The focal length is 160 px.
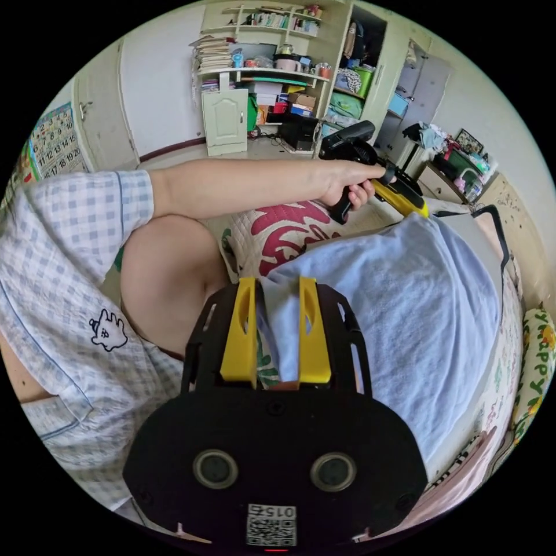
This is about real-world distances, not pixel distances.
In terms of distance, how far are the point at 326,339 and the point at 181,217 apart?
0.28 m

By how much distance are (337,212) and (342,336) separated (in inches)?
9.94

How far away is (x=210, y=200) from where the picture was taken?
21.4 cm

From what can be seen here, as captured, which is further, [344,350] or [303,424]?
[344,350]

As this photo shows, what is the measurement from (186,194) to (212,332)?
0.22 meters

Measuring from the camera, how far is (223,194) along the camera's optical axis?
0.21m

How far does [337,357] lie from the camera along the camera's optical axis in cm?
6.5

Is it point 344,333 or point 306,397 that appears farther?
point 344,333

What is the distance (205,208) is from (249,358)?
0.24 m

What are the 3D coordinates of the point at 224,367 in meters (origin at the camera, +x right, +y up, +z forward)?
(-0.022, -0.037, 0.061)

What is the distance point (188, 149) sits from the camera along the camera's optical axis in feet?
5.12

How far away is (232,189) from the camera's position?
21.1cm

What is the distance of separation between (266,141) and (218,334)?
256.3cm

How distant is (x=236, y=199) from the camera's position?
0.735ft

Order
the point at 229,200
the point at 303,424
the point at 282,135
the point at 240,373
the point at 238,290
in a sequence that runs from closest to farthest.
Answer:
the point at 303,424 → the point at 240,373 → the point at 238,290 → the point at 229,200 → the point at 282,135

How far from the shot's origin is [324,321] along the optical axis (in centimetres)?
8.2

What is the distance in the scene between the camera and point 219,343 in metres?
0.07

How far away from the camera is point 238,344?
71mm

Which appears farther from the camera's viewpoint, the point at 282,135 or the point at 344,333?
the point at 282,135

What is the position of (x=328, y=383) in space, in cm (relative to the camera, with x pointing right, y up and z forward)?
(2.1, -4.2, 5.7)

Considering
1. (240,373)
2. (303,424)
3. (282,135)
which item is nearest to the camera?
(303,424)

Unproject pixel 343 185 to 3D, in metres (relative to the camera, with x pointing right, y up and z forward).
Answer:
(0.114, 0.163, 0.238)
